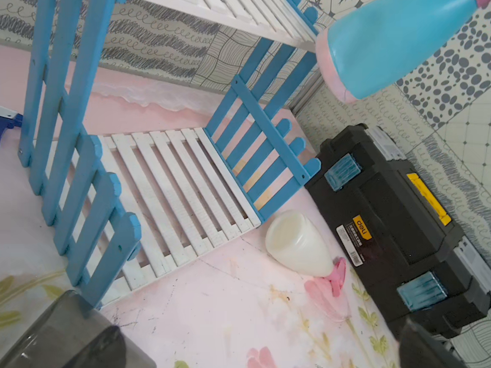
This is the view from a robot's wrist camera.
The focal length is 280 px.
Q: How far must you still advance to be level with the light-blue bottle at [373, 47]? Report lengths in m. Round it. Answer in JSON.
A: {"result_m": 0.23}
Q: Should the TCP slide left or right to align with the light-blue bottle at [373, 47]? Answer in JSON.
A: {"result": "right"}
